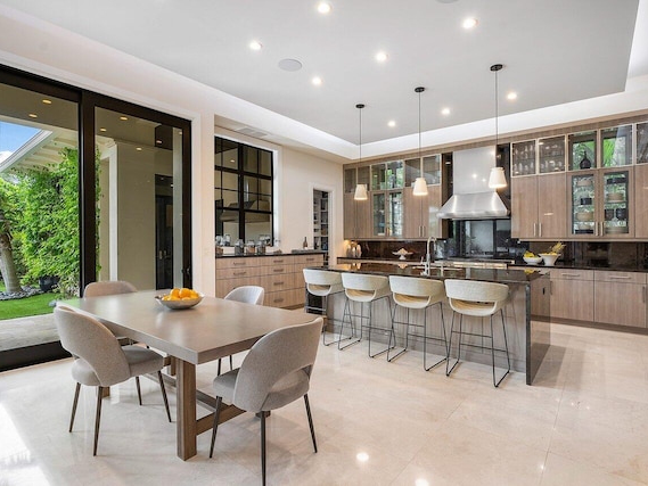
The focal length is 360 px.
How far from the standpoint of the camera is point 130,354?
7.95ft

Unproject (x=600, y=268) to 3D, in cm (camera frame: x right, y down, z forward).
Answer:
(375, 34, 492)

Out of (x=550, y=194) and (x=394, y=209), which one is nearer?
(x=550, y=194)

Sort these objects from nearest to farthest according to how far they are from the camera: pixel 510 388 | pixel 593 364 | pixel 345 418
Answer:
pixel 345 418
pixel 510 388
pixel 593 364

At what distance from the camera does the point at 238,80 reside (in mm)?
4502

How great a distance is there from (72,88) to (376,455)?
4.31 meters

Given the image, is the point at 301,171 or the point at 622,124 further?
the point at 301,171

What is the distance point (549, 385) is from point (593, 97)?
159 inches

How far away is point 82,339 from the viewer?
6.40 ft

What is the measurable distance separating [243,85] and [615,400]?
495cm

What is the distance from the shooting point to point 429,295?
11.3 ft

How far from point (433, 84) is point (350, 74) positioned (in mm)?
1090

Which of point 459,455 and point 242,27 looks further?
point 242,27

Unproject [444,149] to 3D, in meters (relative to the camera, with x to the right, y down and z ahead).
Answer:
(2.19, -1.69, 6.59)

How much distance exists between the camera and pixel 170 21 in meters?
3.29

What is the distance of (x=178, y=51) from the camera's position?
12.6 ft

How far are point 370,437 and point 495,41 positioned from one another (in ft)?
12.1

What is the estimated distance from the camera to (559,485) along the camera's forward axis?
6.00ft

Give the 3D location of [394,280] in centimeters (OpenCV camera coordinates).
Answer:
(71, 38, 364)

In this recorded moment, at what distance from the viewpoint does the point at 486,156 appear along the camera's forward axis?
6.13 m

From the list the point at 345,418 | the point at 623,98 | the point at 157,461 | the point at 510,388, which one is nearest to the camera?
the point at 157,461

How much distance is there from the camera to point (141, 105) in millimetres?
4222

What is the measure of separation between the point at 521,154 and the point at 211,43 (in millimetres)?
4828
